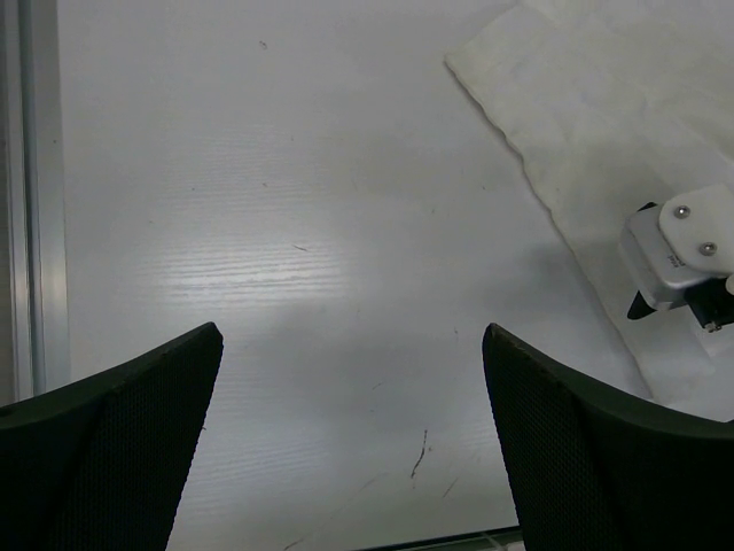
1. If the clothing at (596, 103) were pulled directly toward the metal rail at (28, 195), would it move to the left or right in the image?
Left
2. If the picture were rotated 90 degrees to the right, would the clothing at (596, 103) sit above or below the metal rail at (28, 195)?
Below
